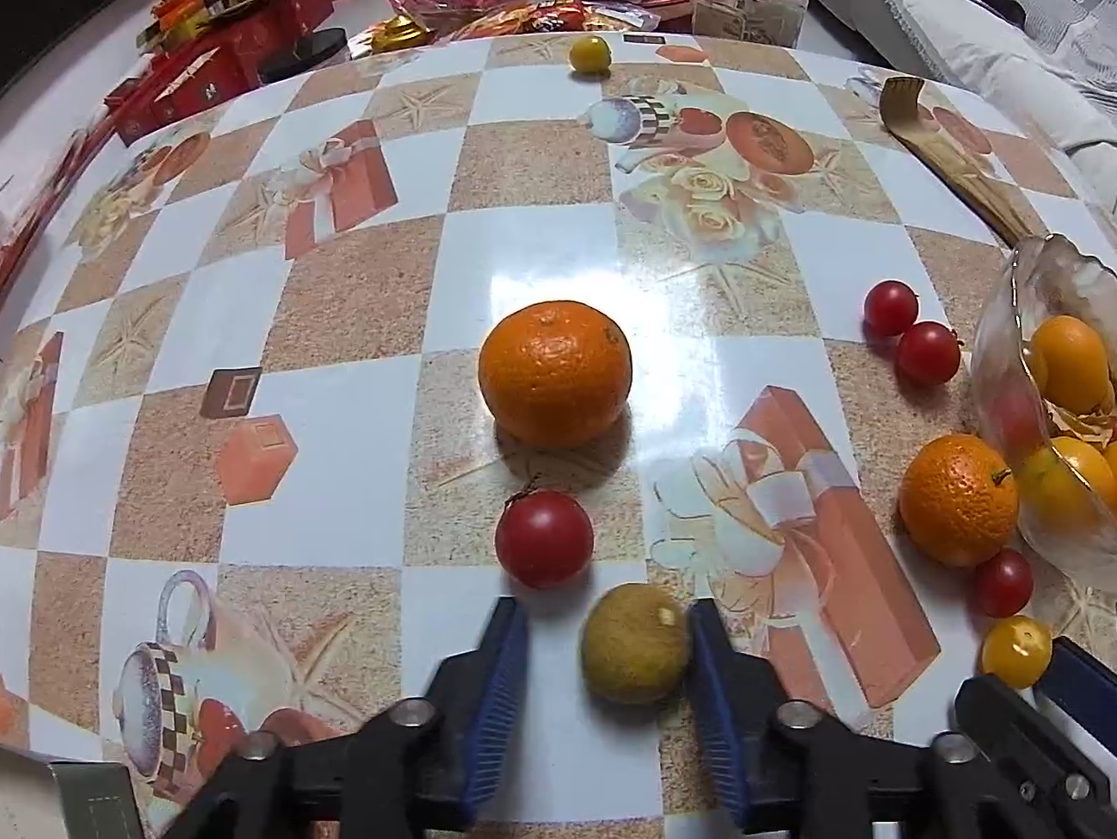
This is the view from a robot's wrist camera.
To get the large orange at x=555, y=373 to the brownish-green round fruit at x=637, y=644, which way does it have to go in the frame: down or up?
down
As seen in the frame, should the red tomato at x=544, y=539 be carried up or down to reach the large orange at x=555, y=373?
up
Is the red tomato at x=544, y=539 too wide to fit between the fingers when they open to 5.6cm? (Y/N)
N
